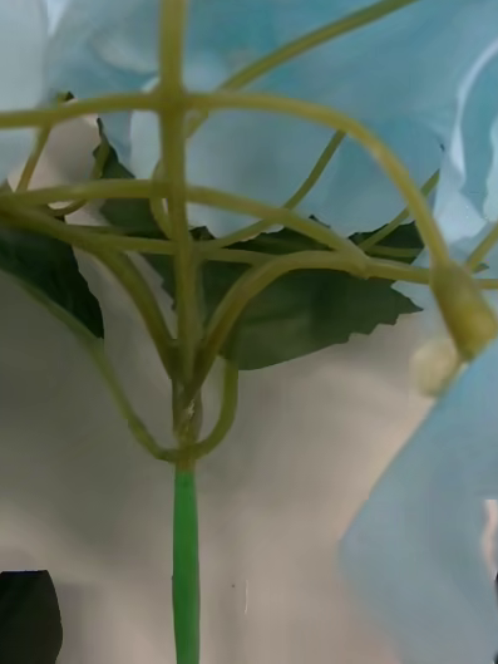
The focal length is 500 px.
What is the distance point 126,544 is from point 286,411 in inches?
1.86

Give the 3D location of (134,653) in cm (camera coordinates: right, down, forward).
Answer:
(-2.6, 7.3, 11.0)

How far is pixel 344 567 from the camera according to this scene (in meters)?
0.109

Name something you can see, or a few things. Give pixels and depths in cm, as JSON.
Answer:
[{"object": "green stem", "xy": [186, 565], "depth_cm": 11.0}]

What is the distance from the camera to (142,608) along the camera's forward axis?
0.363 feet

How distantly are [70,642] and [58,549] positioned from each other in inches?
0.85

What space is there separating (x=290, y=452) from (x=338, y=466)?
0.011 m

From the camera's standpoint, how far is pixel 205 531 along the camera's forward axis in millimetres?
110

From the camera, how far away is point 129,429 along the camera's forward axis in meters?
0.111

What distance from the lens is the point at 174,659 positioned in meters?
0.110

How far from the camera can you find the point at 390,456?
10.9cm

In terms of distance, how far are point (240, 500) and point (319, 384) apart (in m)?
0.031

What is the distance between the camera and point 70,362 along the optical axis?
0.112 m

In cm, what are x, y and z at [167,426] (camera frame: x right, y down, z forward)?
(-1.8, 2.1, 11.1)

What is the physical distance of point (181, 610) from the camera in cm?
11.0
